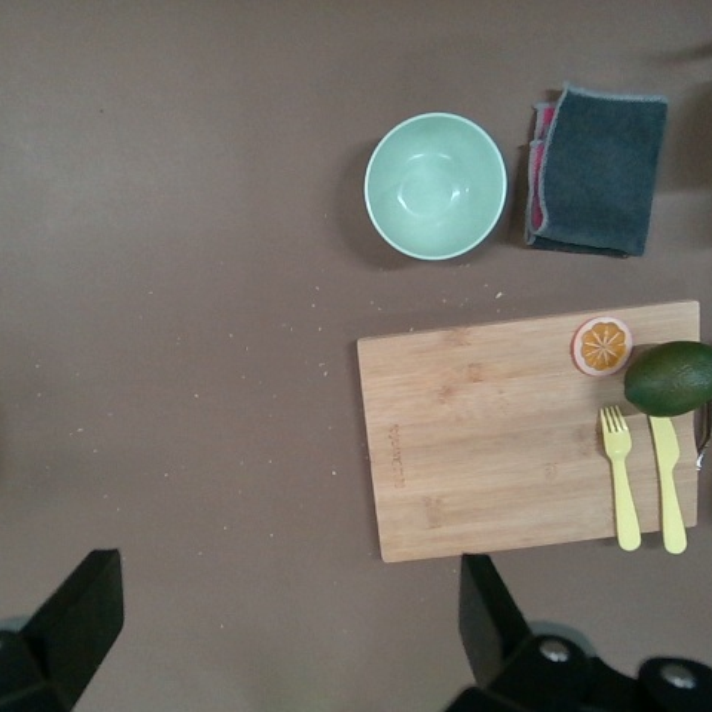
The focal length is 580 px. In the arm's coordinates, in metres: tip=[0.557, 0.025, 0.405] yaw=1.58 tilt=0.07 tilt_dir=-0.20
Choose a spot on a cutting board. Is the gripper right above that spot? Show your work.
Cutting board: pixel (490, 463)
Spot straight below the gripper: (324, 344)
Offset right in the picture ≈ 0.164 m
Offset up in the picture ≈ -0.121 m
Picture right, in the arm's axes = (cos(yaw), sin(yaw)) = (cos(1.58), sin(1.58)) = (-0.009, 1.000)
Picture up, in the arm's axes = (-sin(yaw), cos(yaw)) = (-1.000, -0.009)
Move = offset right * picture right + offset up * picture up = 0.164 * (-0.009, 1.000) + (-0.121) * (-1.000, -0.009) = (0.120, 0.165) m
Target = tip + move = (0.557, 0.025) + (0.120, 0.165) = (0.677, 0.190) m
Length of the move = sqrt(0.120^2 + 0.165^2) = 0.204 m
Lined up (within 0.02 m)? 0.204 >= 0.02, so no
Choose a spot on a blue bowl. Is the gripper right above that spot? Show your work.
Blue bowl: pixel (435, 181)
Spot straight below the gripper: (324, 344)
Offset right in the picture ≈ 0.102 m
Offset up in the picture ≈ 0.152 m
Picture right, in the arm's axes = (cos(yaw), sin(yaw)) = (cos(1.58), sin(1.58)) = (-0.009, 1.000)
Picture up, in the arm's axes = (-sin(yaw), cos(yaw)) = (-1.000, -0.009)
Move = offset right * picture right + offset up * picture up = 0.102 * (-0.009, 1.000) + 0.152 * (-1.000, -0.009) = (-0.153, 0.101) m
Target = tip + move = (0.557, 0.025) + (-0.153, 0.101) = (0.404, 0.126) m
Length of the move = sqrt((-0.153)^2 + 0.101^2) = 0.183 m
Lined up (within 0.02 m)? 0.183 >= 0.02, so no
